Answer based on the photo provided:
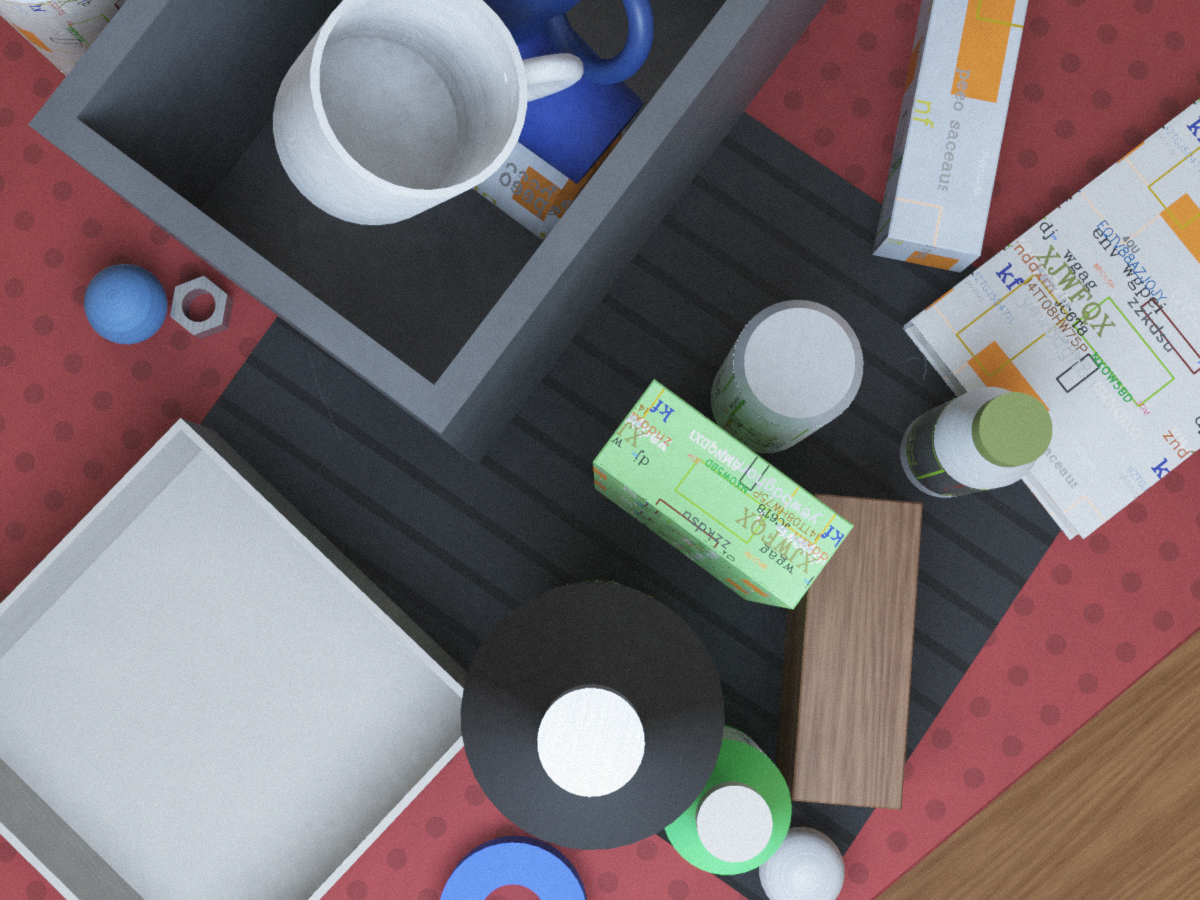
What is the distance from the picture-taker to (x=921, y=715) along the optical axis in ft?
2.405

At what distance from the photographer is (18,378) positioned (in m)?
0.748

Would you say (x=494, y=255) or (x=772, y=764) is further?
(x=494, y=255)

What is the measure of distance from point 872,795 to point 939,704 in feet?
0.292

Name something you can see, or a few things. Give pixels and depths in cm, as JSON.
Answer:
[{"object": "box", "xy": [717, 500], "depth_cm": 55.8}, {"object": "ball", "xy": [803, 867], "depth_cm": 68.9}]

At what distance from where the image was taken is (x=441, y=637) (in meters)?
0.736

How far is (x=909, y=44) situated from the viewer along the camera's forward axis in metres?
0.761

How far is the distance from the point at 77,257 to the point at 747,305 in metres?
0.334

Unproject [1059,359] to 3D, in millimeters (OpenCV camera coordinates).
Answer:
(220, -43, 725)

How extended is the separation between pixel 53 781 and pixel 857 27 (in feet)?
1.780

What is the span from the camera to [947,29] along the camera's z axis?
718 millimetres

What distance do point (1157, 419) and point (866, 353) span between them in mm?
141

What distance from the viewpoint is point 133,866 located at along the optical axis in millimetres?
724

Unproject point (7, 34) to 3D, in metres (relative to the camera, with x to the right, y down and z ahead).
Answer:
(-0.299, -0.209, 0.762)

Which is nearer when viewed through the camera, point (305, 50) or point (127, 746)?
point (305, 50)

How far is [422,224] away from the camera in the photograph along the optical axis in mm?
750

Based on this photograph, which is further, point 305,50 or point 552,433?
point 552,433

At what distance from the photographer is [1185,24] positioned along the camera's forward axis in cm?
76.2
